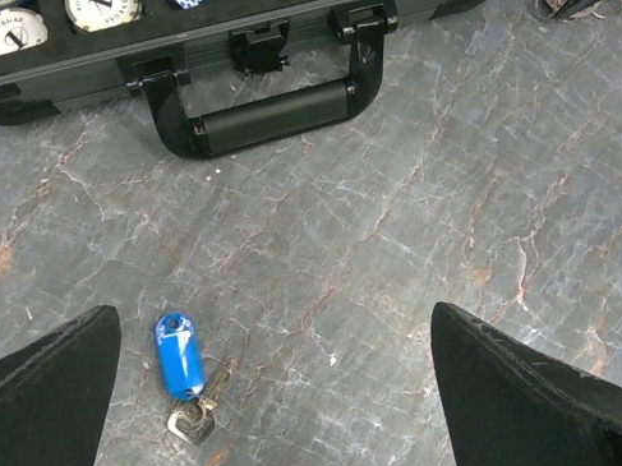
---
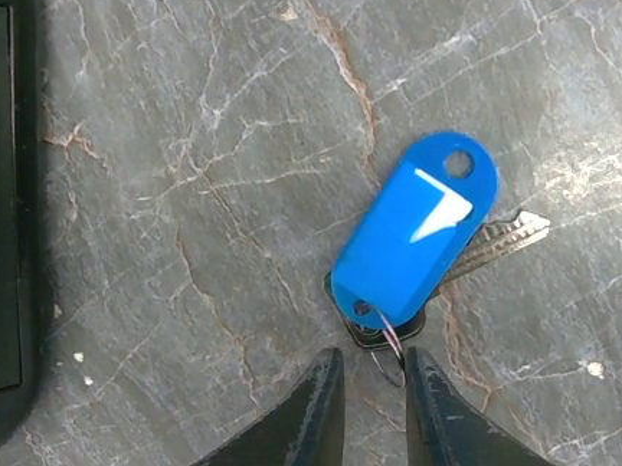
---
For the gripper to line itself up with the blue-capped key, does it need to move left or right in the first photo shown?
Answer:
left
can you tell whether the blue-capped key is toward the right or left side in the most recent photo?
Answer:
right
